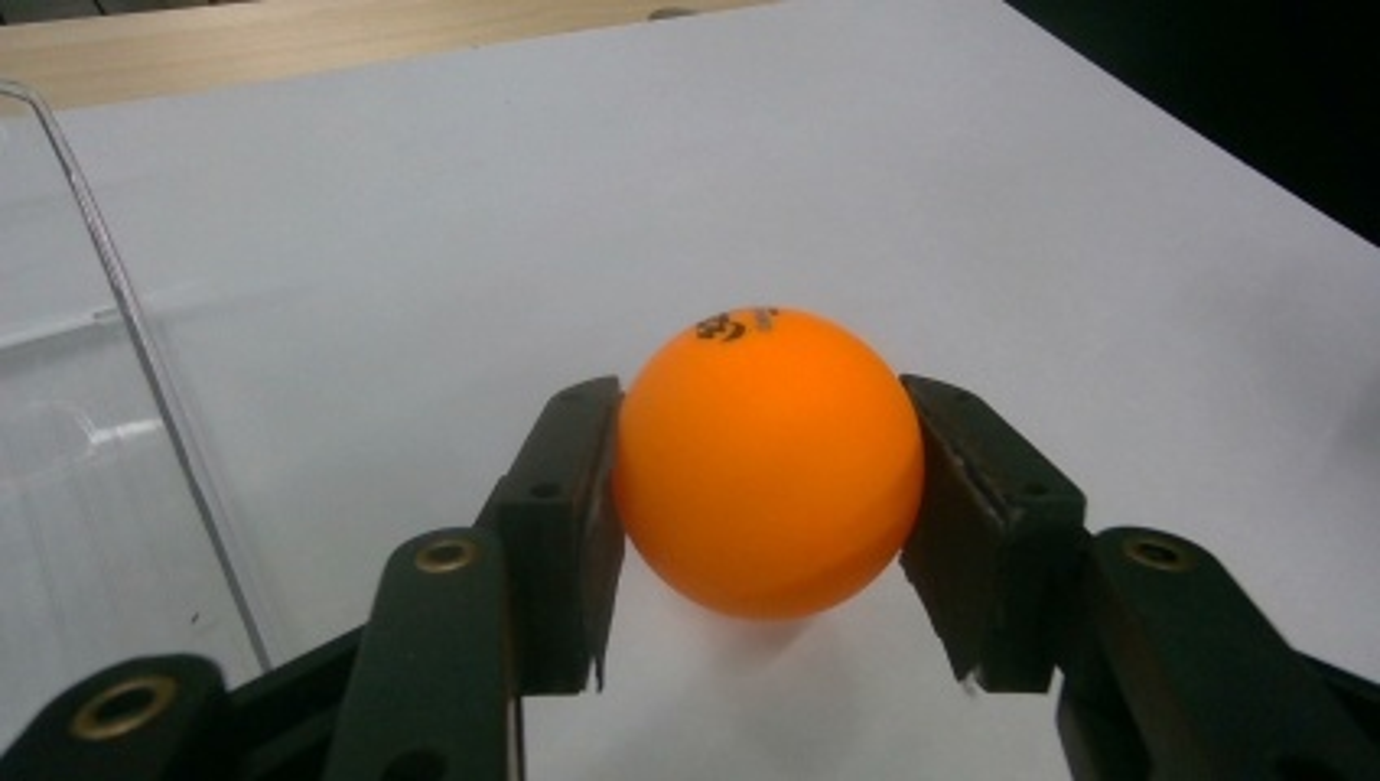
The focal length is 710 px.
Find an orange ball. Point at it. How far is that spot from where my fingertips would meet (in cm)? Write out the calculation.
Where the fingertips would meet: pixel (750, 437), depth ≈ 11.4 cm
Orange ball: pixel (769, 466), depth ≈ 6.7 cm
Forward = object depth − fingertip depth = 6.7 − 11.4 = -4.7 cm
Right of the fingertips ≈ -0.2 cm
Down from the fingertips ≈ 0.0 cm
Straight-line distance = √(forward² + right² + down²) = √((-4.7)² + (-0.2)² + 0.0²) = 4.7 cm
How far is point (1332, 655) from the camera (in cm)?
24.3
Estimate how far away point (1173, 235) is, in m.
0.384
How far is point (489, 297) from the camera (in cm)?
25.6
